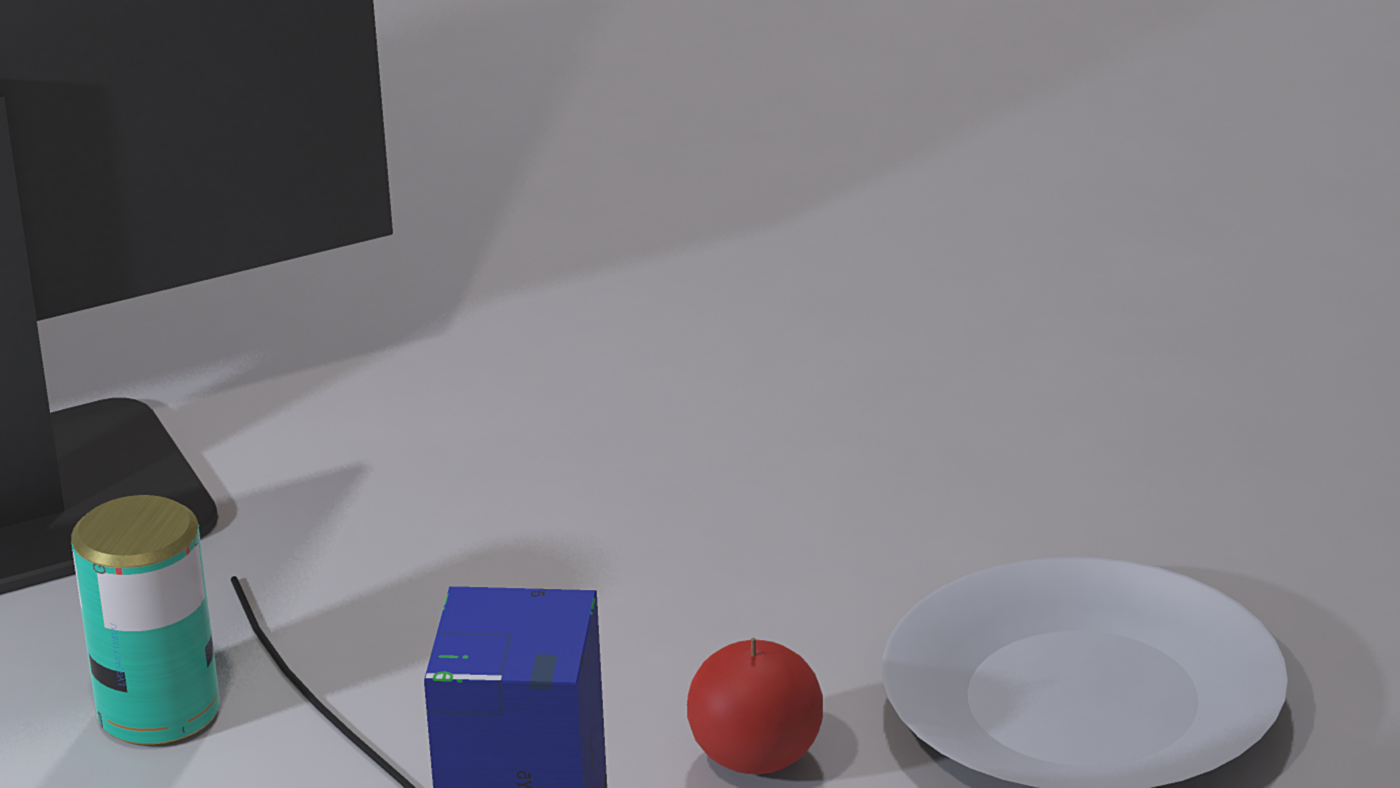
Measured from the camera, the closer of the point at (1006, 245) and the plate @ (1084, 674) is the plate @ (1084, 674).
The can @ (146, 619) has a depth from the camera of 1.8m.
The plate @ (1084, 674) and the can @ (146, 619) are 0.5m apart.
